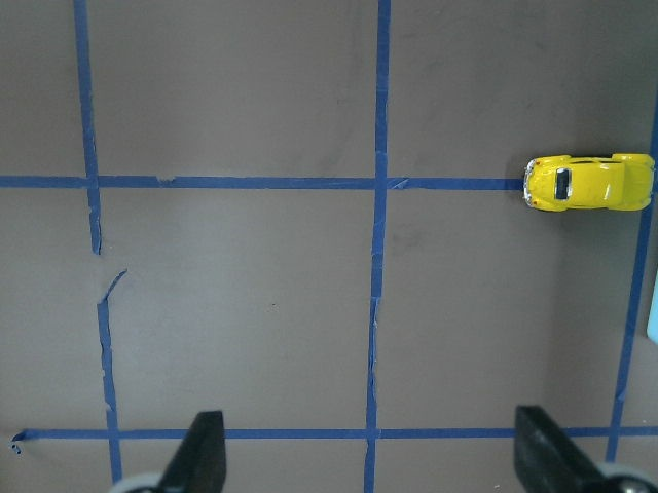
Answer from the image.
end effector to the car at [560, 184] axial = 23.3 cm.
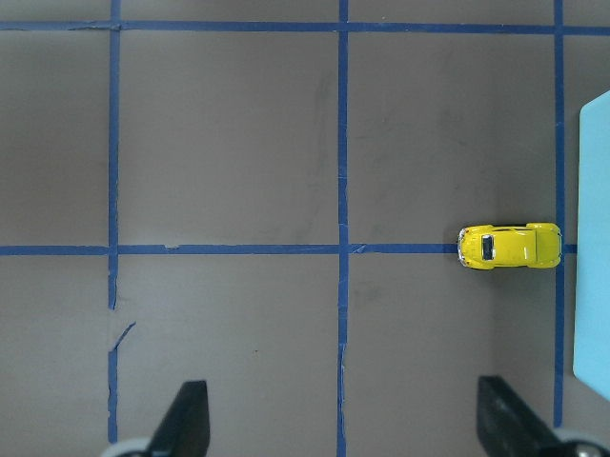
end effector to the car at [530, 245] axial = 28.4 cm.
